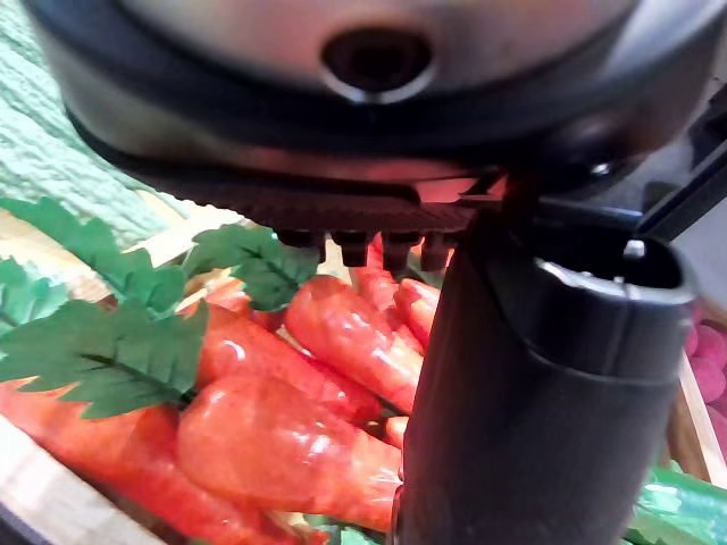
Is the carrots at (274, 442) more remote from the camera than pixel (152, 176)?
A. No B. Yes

B.

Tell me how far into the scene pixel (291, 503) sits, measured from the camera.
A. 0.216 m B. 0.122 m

B.

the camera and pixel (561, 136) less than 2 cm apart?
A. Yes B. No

B.

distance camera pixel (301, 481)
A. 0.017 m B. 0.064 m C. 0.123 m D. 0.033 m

C.

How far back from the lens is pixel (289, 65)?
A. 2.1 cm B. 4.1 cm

B.

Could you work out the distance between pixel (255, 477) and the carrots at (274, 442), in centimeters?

1.3 cm.

